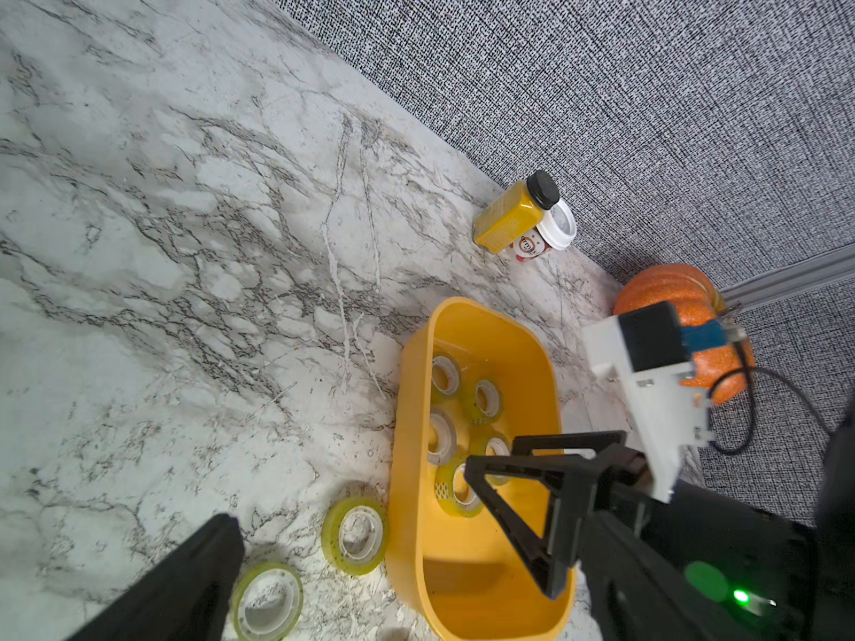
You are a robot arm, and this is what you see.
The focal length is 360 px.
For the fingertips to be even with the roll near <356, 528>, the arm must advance 4.5 inches.
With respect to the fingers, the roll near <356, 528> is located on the left.
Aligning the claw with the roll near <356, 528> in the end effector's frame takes 1.4 inches left and 6.3 inches down.
